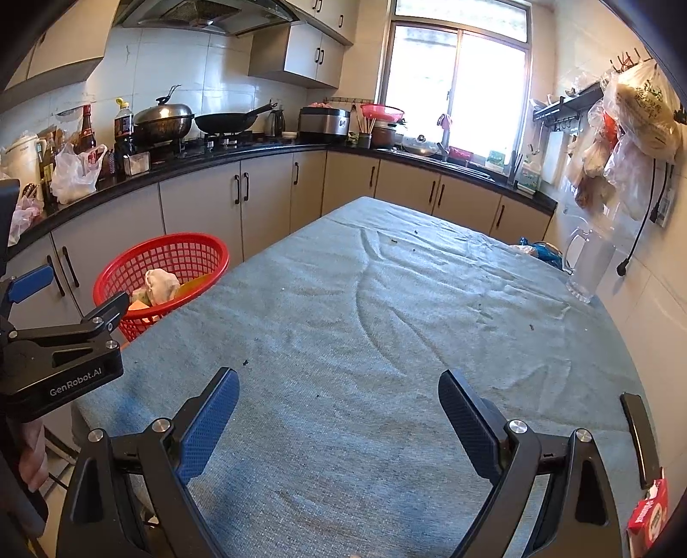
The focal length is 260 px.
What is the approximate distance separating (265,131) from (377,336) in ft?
6.111

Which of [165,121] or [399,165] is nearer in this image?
[165,121]

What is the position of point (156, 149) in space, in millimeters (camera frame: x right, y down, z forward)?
(-754, -607, 765)

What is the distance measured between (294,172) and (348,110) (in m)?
1.001

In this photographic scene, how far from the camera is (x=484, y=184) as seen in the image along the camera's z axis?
1.218 m

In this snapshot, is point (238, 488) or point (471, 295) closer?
point (238, 488)

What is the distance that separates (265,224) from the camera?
1266 mm

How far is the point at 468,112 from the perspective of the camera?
145.0cm

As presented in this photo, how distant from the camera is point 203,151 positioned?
869 mm

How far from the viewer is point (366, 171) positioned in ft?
4.850

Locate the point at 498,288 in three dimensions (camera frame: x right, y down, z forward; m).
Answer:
(0.257, -0.012, 0.368)

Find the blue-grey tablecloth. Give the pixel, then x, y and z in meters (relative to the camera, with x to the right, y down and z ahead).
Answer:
(386, 308), at (0.053, 0.014, 0.288)

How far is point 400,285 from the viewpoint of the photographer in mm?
332

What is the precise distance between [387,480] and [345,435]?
0.044 meters

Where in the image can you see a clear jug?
[588, 265]

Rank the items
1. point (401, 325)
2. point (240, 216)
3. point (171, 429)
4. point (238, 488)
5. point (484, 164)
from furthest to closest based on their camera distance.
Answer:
1. point (484, 164)
2. point (240, 216)
3. point (401, 325)
4. point (238, 488)
5. point (171, 429)

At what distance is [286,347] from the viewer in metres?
0.224

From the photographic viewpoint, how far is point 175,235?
36.8cm

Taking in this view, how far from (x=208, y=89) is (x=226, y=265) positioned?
1.484 m
